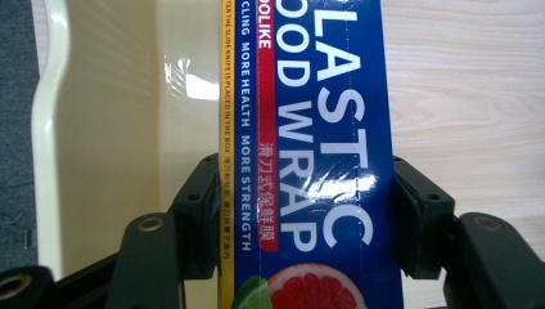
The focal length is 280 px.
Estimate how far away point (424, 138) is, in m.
0.320
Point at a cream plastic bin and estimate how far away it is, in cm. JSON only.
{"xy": [125, 111], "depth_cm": 20.0}
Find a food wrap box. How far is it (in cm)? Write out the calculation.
Position in the image: (307, 165)
Opposite edges: (220, 154), (391, 154)
Size in the image = 391 - 220 = 171 px
Actual size ≈ 5.5 cm
Depth = focal length × actual size / size in the image = 280 × 5.5 / 171 = 9.0 cm
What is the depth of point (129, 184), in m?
0.207
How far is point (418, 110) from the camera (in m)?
0.315
